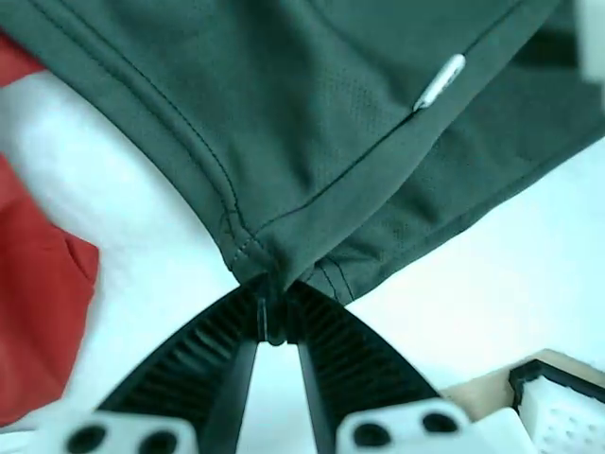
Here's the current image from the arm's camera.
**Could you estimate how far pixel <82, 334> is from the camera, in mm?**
192 millimeters

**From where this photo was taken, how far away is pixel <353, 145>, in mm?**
149 millimeters

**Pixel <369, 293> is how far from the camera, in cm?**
19.2 centimeters

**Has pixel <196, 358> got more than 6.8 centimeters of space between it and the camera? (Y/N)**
Y

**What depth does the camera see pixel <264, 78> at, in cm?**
15.0 centimeters

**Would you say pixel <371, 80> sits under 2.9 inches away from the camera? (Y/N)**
N

